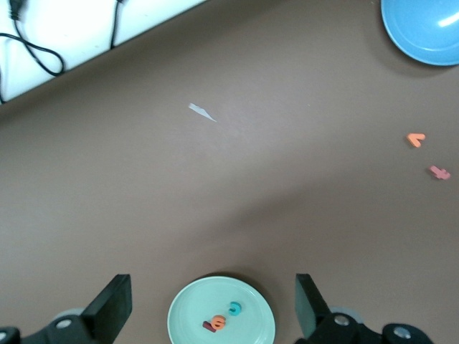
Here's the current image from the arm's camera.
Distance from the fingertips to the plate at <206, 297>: 39.2 cm.
